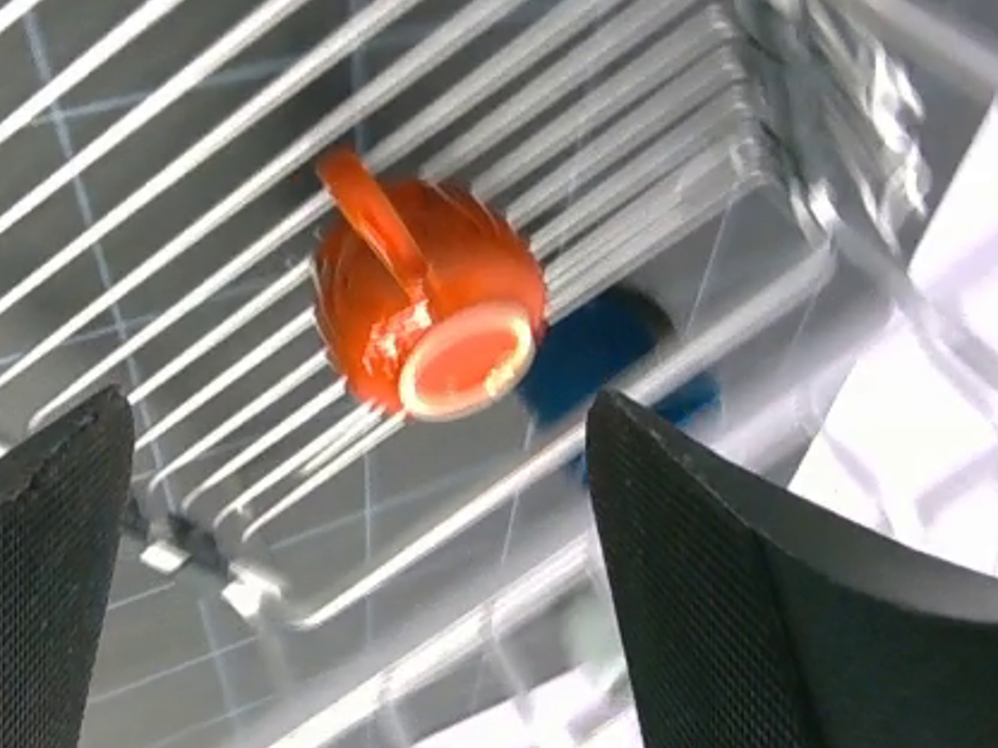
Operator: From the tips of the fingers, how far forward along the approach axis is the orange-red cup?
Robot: Looks like 0.116 m.
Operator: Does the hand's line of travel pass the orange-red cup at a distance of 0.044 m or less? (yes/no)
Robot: no
